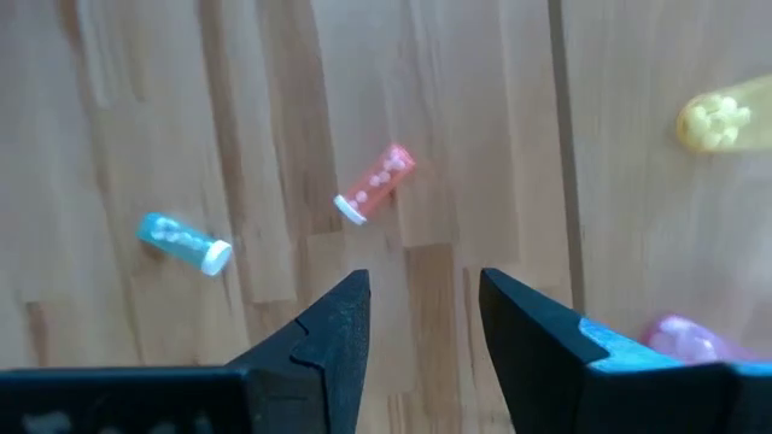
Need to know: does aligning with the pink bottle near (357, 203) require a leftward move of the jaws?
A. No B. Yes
B.
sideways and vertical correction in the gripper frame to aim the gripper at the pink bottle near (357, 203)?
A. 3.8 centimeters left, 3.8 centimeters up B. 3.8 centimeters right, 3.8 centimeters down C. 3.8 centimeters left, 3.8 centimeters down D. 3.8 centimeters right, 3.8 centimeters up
C.
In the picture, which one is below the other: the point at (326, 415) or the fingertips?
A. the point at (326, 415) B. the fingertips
A.
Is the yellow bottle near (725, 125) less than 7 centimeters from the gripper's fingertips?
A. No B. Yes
A.
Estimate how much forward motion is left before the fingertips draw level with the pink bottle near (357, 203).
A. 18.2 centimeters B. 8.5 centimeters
A.
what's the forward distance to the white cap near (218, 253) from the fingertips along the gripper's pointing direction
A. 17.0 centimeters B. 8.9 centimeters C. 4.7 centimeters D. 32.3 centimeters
A.
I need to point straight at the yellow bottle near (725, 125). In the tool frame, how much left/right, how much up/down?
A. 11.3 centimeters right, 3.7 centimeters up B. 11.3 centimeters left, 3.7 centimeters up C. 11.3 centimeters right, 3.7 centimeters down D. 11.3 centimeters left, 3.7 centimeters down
A.
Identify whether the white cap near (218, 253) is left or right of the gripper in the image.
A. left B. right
A.
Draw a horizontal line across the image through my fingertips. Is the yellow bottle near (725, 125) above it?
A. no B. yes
B.
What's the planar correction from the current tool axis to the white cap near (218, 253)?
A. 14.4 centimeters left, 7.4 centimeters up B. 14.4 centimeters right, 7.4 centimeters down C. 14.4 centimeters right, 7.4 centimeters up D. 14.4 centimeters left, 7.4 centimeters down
D.
